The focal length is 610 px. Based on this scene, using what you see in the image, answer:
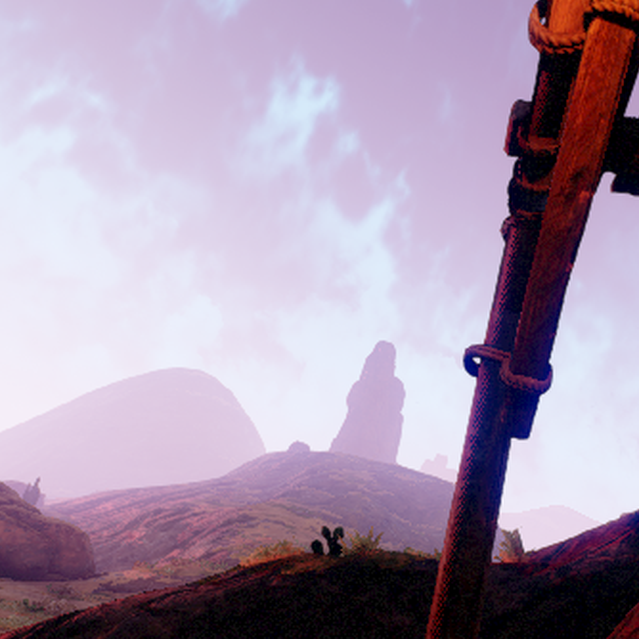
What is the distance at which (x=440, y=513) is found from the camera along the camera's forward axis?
73595mm

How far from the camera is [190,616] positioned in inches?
220

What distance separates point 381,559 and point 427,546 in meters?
62.7

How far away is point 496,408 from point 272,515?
54.2m

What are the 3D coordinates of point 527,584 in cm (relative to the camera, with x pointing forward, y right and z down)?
(531, 196, 250)

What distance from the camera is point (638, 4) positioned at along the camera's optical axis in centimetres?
240

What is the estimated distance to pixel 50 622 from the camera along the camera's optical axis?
230 inches

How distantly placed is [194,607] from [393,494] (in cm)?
7312

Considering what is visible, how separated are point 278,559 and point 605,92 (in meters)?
6.02

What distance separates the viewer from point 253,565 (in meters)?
6.89

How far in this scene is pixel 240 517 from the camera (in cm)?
5302

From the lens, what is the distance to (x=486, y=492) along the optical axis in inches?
120

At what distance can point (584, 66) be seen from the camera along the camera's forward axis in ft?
8.42

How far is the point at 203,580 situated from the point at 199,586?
1.45 feet

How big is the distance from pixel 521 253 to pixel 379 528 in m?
65.1

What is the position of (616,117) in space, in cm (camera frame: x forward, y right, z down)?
(324, 163, -108)

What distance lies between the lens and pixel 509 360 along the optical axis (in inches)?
127

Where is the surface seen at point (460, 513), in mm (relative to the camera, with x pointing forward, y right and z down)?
(3030, 740, 1019)
